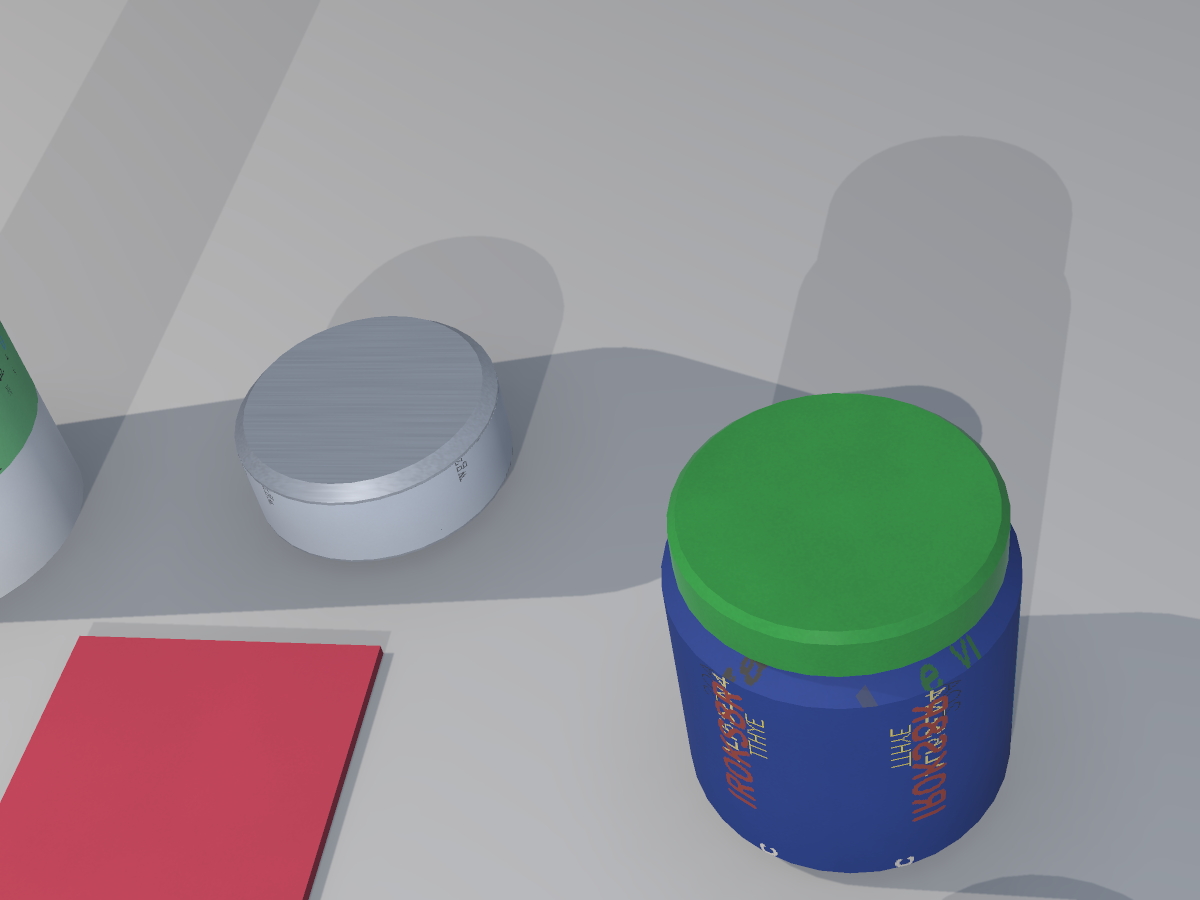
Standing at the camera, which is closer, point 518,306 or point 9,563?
point 9,563

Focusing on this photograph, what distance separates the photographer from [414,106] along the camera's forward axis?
2.224 ft

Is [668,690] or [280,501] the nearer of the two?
[668,690]

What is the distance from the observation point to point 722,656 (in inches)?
13.70

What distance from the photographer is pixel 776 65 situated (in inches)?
25.98

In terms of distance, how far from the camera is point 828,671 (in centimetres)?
33.4

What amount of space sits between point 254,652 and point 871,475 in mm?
205

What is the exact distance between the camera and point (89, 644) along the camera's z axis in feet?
1.566

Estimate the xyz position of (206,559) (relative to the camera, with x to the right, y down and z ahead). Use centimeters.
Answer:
(-12.6, 3.5, 50.1)

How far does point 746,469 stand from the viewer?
364 millimetres

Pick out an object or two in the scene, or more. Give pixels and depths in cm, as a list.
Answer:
- jar [845, 628]: 32.7 cm

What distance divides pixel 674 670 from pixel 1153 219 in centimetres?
25.2

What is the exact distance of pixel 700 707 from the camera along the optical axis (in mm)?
370

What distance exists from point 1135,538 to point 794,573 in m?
0.161

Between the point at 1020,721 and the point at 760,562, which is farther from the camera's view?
the point at 1020,721

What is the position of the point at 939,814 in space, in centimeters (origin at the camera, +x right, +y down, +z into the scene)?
(8.1, 8.7, 37.3)

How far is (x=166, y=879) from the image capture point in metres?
0.414

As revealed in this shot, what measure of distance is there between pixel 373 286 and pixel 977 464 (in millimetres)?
299
